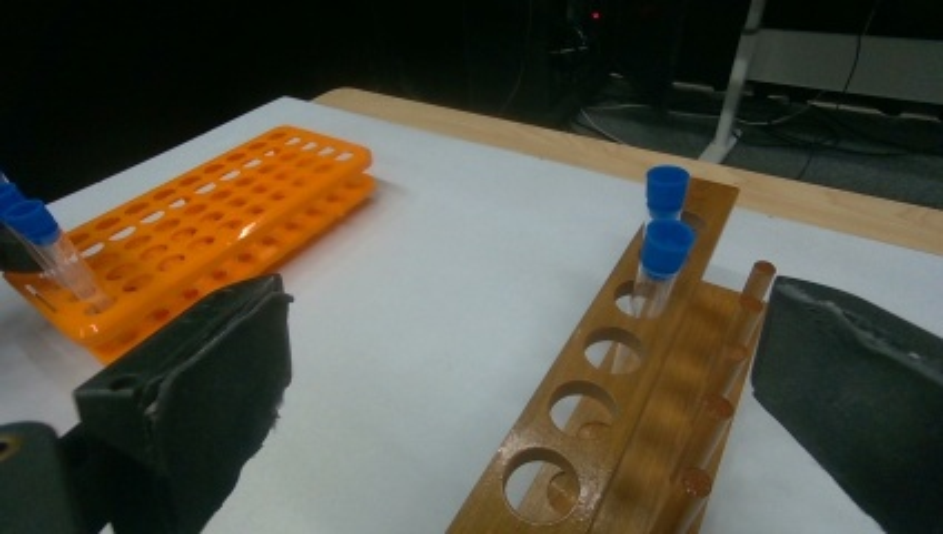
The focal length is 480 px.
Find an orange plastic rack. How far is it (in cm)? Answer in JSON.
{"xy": [214, 228], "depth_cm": 33.7}
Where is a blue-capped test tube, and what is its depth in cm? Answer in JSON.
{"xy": [670, 234], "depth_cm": 16.8}
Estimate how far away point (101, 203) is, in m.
0.476
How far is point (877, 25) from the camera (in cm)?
143.1
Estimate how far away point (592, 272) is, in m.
0.337
